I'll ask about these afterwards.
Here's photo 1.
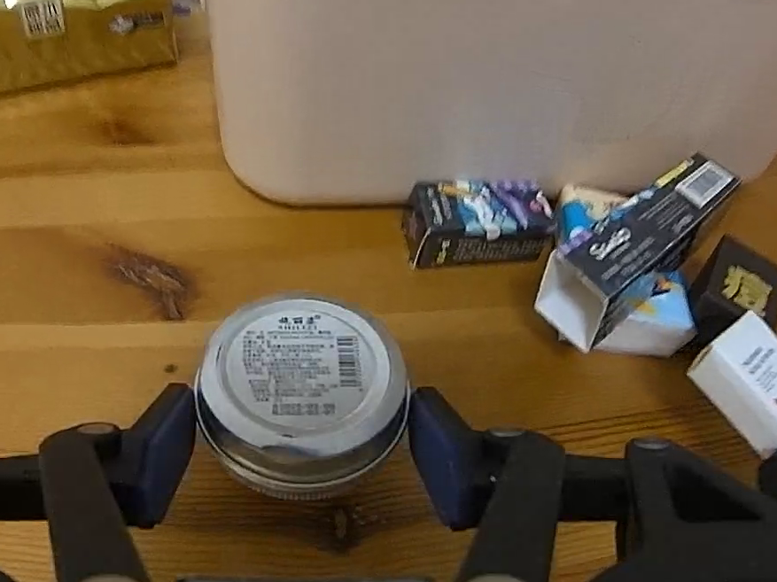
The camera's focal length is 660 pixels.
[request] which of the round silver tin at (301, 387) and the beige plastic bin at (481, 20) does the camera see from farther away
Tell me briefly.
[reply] The beige plastic bin is the more distant one.
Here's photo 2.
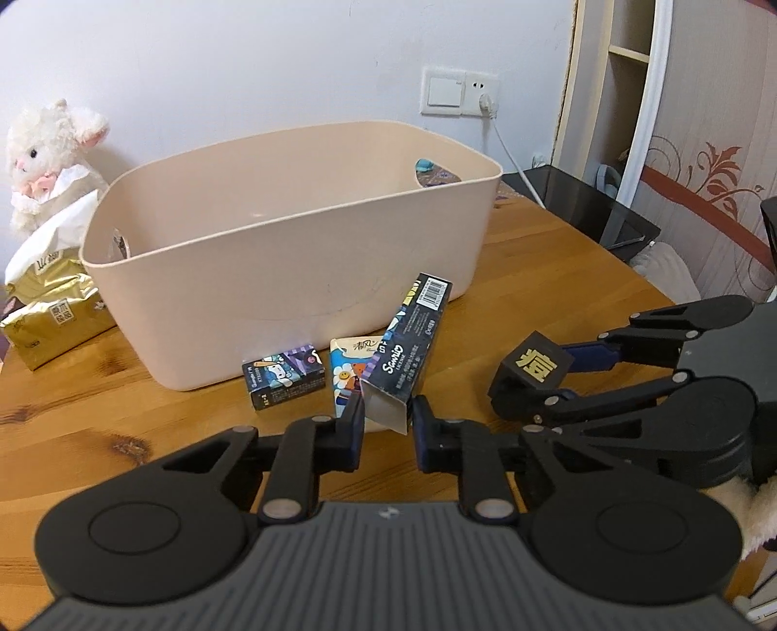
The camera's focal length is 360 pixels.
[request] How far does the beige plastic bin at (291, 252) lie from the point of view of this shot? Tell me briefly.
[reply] 0.18 m.
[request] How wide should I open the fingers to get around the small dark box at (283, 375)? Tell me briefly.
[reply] The small dark box at (283, 375): about 0.03 m.
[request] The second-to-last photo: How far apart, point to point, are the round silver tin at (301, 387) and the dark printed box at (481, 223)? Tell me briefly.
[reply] Just about 0.12 m.
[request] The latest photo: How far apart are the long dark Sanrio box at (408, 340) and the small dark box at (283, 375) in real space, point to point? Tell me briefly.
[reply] Just about 0.09 m.
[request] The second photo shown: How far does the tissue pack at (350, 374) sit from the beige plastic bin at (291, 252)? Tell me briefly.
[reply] That's roughly 0.08 m.
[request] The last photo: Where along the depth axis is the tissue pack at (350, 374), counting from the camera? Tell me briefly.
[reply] 0.22 m, roughly.
